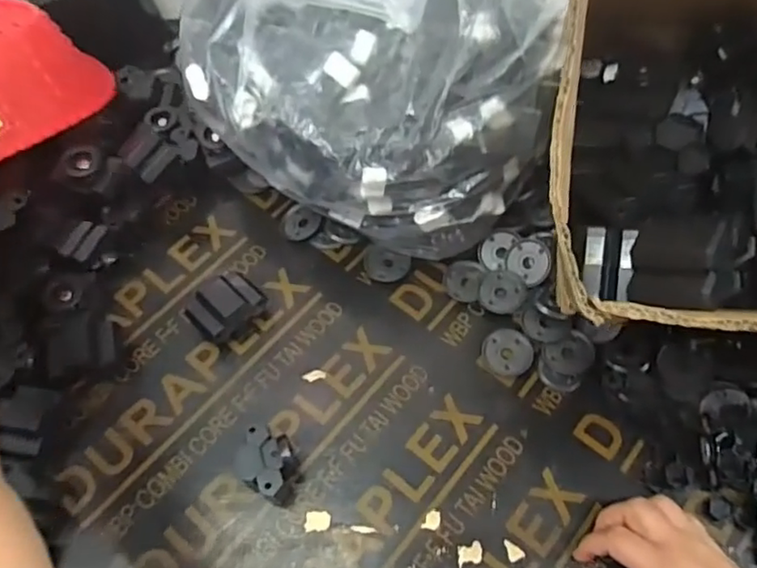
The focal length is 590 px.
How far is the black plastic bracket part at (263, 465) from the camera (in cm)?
44.4
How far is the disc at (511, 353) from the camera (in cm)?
50.3
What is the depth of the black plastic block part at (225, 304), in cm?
50.4
